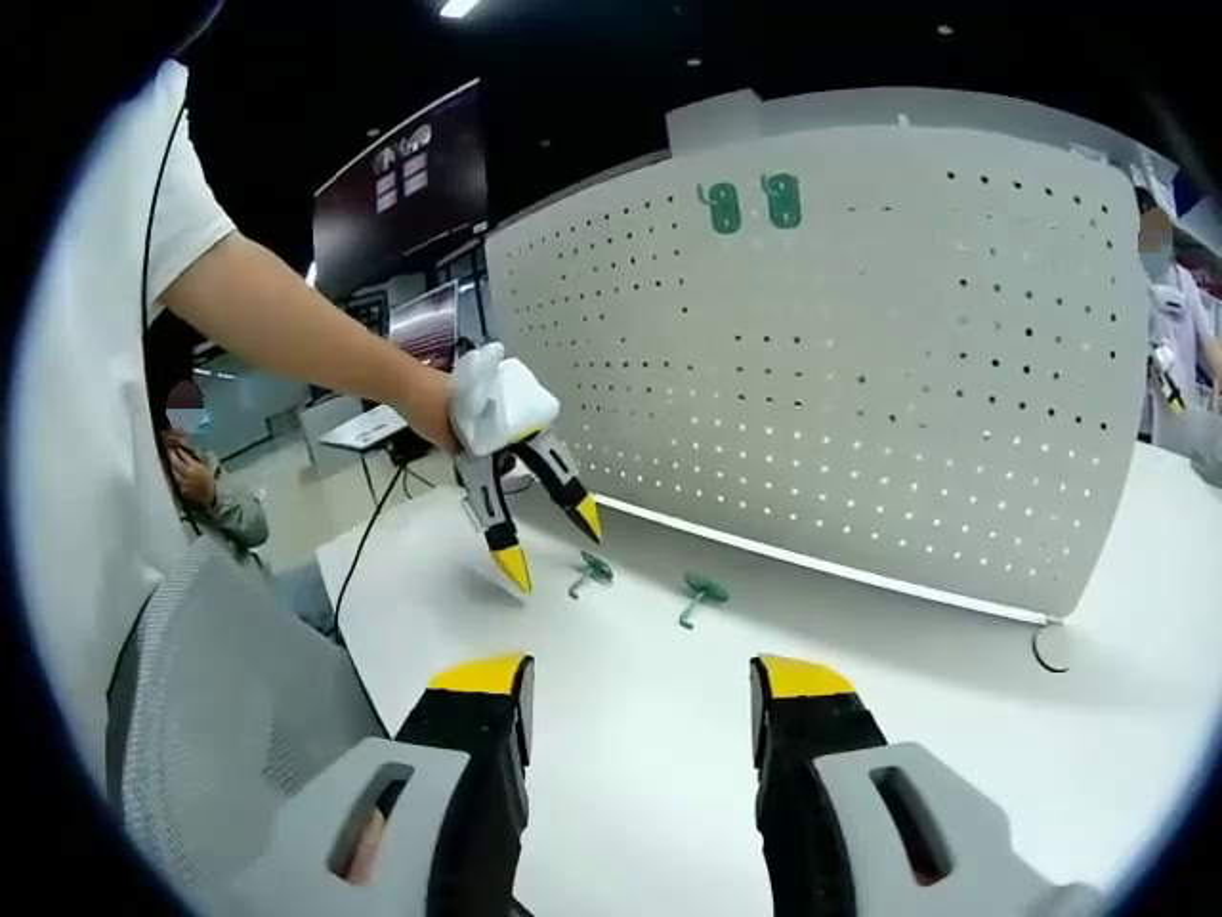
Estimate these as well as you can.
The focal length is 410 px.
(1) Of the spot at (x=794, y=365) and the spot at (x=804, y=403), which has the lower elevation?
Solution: The spot at (x=804, y=403).
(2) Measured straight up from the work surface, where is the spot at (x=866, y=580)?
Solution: 0.0 centimeters.
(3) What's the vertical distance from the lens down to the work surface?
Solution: 24.0 centimeters.
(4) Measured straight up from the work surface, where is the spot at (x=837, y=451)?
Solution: 11.9 centimeters.
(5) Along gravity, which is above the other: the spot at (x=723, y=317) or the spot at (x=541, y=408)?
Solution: The spot at (x=723, y=317).
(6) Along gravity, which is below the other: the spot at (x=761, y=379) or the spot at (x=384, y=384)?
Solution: The spot at (x=761, y=379).
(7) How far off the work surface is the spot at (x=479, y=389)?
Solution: 20.0 centimeters.
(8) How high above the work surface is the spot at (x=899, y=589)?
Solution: 0.0 centimeters.
